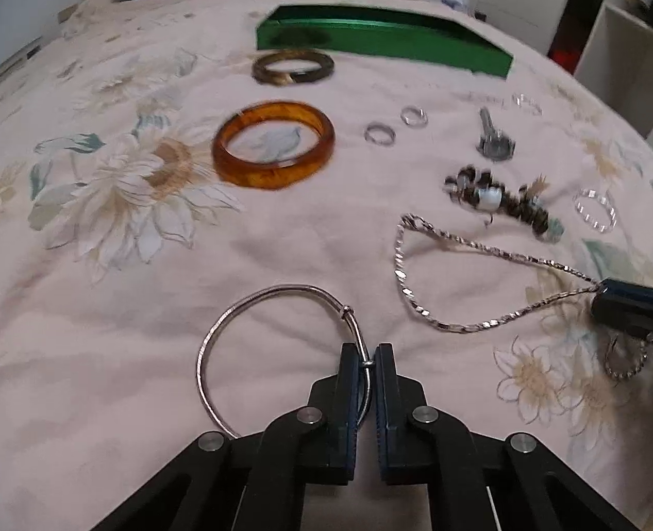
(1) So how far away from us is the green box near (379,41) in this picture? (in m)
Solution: Somewhere near 0.275 m.
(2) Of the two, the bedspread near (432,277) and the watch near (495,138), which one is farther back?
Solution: It's the watch.
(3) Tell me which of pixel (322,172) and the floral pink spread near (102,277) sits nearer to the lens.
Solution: The floral pink spread near (102,277), it seems.
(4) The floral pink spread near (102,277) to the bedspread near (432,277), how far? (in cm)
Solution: roughly 15.3 cm
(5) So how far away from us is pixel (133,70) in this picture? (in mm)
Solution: 280 mm or so.
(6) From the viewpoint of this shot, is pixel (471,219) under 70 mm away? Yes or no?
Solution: No
